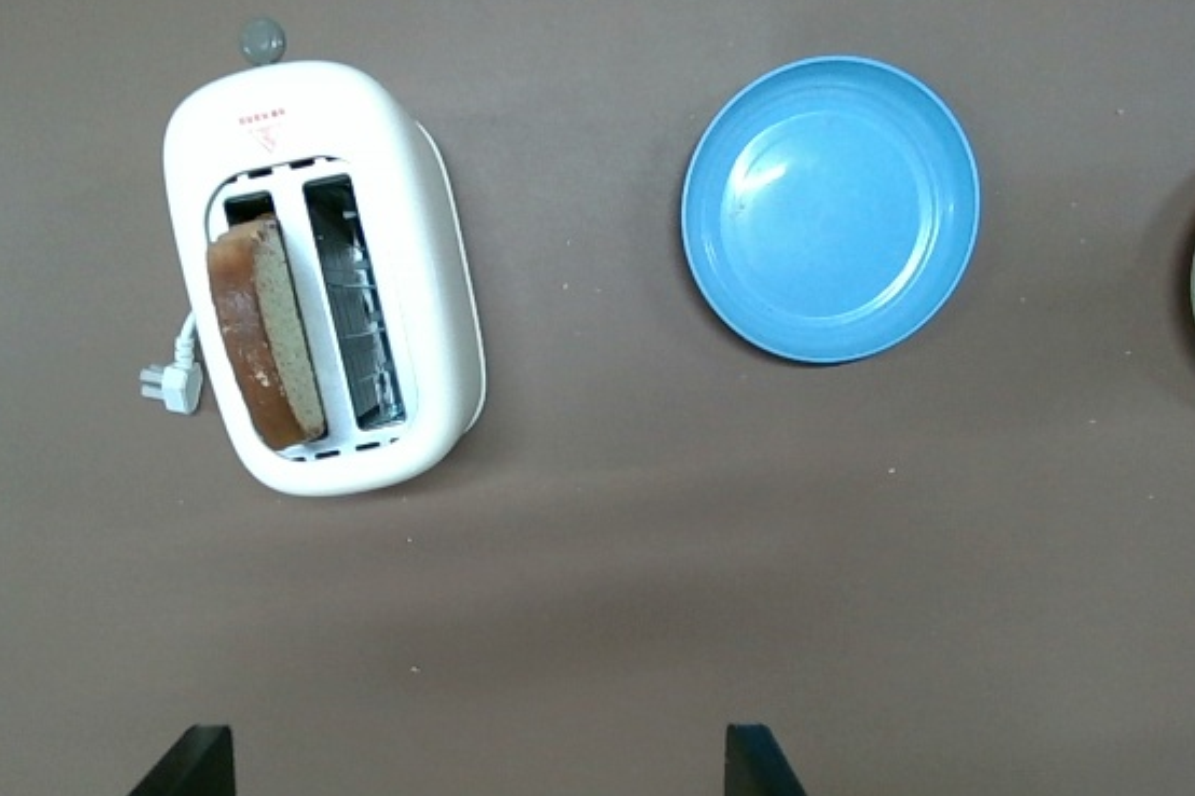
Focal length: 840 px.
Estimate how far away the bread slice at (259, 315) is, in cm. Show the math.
True size ≈ 10.4 cm
Opposite edges: (237, 224), (290, 445)
Size in the image = √((290 − 237)² + (445 − 224)²) = 227 px
Depth = focal length × true size ÷ size in the image = 840 × 10.4 ÷ 227 = 38.5 cm
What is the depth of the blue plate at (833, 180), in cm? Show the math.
True size ≈ 19.6 cm
Opposite edges: (722, 317), (939, 100)
Size in the image = √((939 − 722)² + (317 − 100)²) = 307 px
Depth = focal length × true size ÷ size in the image = 840 × 19.6 ÷ 307 = 53.6 cm
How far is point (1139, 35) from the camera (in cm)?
55.4
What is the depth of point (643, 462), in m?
0.602
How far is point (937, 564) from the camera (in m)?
0.612
